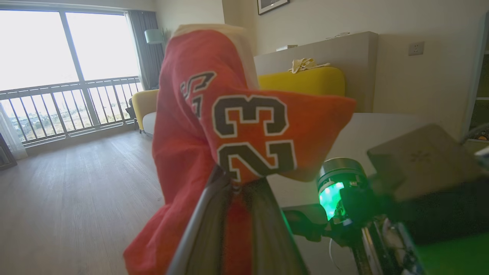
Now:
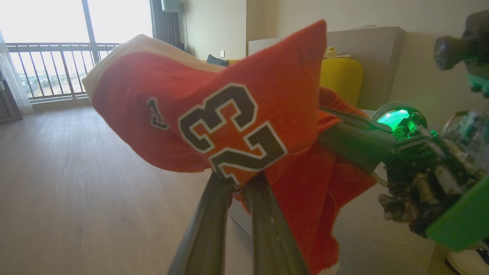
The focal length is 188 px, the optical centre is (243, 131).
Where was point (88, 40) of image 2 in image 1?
[77, 79]
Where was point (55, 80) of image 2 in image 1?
[48, 120]
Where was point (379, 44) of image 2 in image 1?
[355, 49]
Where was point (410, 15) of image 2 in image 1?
[379, 19]
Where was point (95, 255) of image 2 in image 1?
out of view
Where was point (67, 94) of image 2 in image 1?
[60, 133]
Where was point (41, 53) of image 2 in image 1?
[31, 97]
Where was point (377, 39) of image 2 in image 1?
[352, 45]
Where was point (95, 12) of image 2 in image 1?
[82, 52]
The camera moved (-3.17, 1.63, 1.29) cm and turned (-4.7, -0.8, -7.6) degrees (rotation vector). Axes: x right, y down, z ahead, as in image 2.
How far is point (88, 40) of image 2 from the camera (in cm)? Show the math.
In image 1: (77, 79)
Lens distortion: too large to triangulate
Depth ~ 260.4 cm
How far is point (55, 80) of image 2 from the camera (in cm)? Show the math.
In image 1: (48, 120)
Lens distortion: too large to triangulate
Depth ~ 246.9 cm
